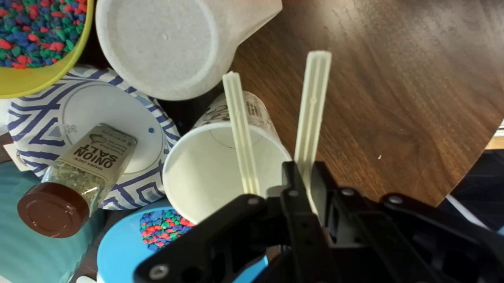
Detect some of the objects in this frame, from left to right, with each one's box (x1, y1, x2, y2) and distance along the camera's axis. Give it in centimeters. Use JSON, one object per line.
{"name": "yellow bowl", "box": [0, 0, 94, 99], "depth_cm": 21.1}
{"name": "colorful pebble", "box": [0, 0, 87, 69], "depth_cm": 21.3}
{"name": "blue bowl", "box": [0, 162, 104, 283], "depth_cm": 23.2}
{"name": "patterned paper plate", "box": [8, 67, 180, 209], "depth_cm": 26.2}
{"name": "white plastic pitcher", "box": [96, 0, 282, 100], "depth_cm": 16.0}
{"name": "blue bowl", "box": [97, 199, 268, 283], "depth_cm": 31.8}
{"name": "colorful pebble", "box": [139, 209, 194, 251], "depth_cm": 32.9}

